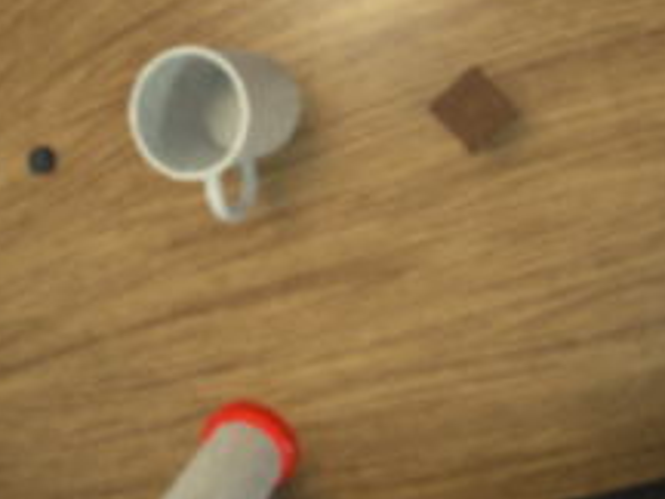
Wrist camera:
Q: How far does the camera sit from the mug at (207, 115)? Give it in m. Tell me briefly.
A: 0.444 m, roughly.
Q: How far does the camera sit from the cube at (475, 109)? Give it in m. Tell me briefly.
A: 0.357 m, roughly.
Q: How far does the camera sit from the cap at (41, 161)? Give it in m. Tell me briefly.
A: 0.486 m, roughly.
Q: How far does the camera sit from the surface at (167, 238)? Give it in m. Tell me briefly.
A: 0.487 m, roughly.
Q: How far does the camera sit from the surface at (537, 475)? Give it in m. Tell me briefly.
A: 0.460 m, roughly.
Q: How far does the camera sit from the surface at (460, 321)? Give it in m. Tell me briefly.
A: 0.441 m, roughly.
